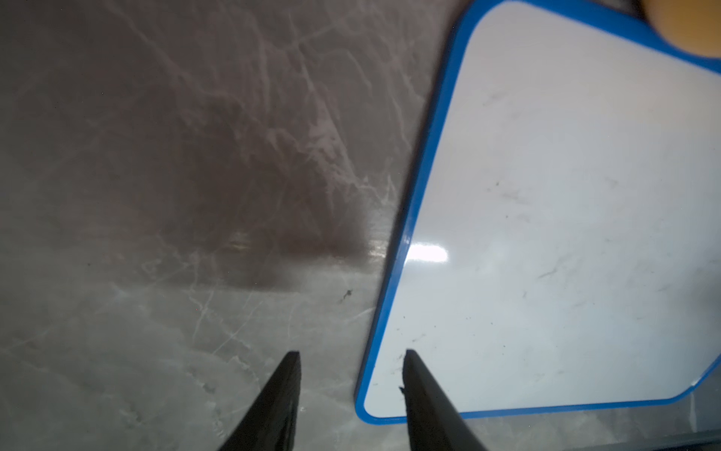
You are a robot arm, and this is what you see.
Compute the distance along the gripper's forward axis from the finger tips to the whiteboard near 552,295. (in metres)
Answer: about 0.05 m
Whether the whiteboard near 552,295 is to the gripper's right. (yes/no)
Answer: yes
